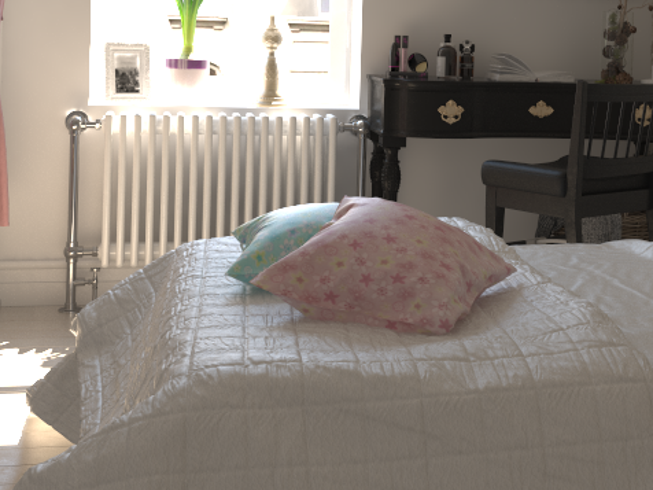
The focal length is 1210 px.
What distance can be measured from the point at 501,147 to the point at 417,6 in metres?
0.62

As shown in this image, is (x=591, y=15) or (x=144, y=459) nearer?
(x=144, y=459)

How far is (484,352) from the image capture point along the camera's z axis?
182 cm

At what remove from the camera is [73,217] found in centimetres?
423

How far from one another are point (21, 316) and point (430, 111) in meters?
1.52

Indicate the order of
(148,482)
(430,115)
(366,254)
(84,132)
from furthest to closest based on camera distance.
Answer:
1. (84,132)
2. (430,115)
3. (366,254)
4. (148,482)

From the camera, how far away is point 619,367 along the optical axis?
1764 millimetres

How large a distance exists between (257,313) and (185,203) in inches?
91.4

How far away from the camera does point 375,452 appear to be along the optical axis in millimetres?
1717

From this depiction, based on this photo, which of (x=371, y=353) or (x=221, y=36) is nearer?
(x=371, y=353)

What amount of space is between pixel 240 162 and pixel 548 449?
2.79 m

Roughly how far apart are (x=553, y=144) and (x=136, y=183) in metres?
1.54

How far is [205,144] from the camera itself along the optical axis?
13.8ft

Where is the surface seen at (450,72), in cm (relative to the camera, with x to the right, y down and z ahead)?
(43, -60, 421)

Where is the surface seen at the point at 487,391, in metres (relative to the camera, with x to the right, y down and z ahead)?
(0.23, 0.20, 1.73)

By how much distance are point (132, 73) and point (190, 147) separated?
336 millimetres

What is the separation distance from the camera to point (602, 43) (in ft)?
13.9

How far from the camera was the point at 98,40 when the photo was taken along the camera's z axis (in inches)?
177

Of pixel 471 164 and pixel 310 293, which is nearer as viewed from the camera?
pixel 310 293

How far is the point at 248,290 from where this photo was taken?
2.29 m

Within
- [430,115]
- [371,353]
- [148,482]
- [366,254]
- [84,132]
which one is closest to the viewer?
[148,482]

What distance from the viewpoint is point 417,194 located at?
4484 mm

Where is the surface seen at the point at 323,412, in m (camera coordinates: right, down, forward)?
(0.00, 0.23, 1.73)
